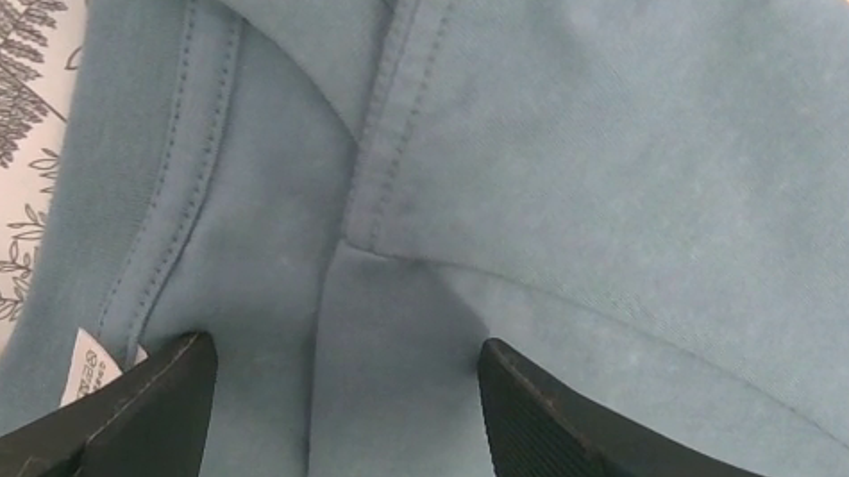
Question: Estimate how much forward motion is left before the fingertips come level with the cloth at (474, 88). [centimetres]
Answer: It's 3.8 centimeters.

Question: lateral delta fingertips to the cloth at (474, 88)
[centimetres]
Answer: Something like 2.7 centimeters right.

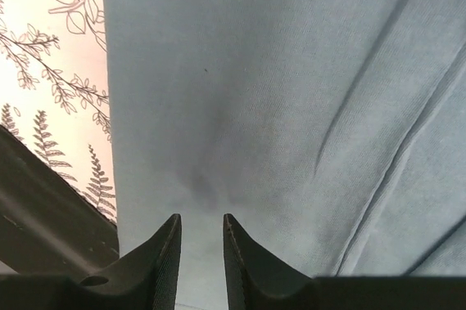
Question: Estimate how much forward motion is left before the fingertips come level with the cloth at (296, 106). [centimetres]
Answer: It's 2.8 centimeters.

Question: lateral delta fingertips to the cloth at (296, 106)
[centimetres]
Answer: Something like 3.9 centimeters right.

